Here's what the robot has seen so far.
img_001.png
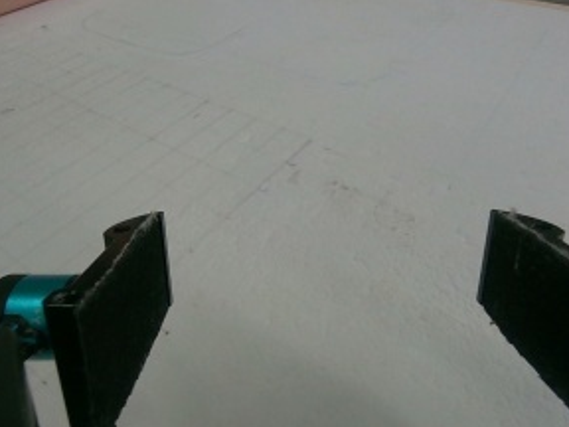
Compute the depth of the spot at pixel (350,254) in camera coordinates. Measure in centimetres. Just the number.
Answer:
18.0
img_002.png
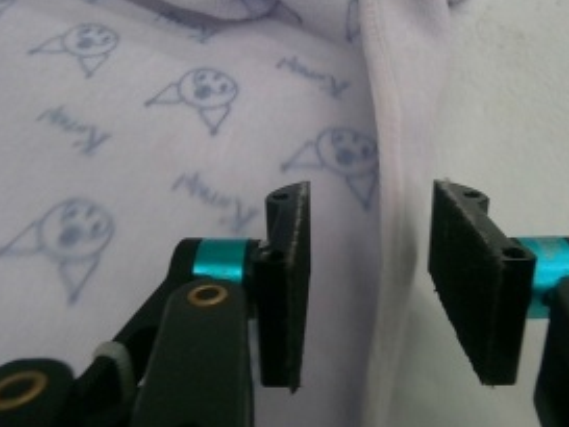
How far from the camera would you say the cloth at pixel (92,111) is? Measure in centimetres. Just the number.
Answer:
15.5
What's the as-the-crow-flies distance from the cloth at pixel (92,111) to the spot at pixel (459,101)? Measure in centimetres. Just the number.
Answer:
12.3
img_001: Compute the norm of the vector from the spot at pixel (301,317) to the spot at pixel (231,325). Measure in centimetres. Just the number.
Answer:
2.6
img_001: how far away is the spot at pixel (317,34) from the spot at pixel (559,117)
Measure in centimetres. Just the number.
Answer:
18.2
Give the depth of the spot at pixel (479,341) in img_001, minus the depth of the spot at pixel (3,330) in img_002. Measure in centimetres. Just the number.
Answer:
3.2
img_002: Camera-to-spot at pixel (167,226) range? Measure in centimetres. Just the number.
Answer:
13.0
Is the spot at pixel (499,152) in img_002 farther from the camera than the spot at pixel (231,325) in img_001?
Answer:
no
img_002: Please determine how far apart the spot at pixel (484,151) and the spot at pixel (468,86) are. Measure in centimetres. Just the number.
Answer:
2.9
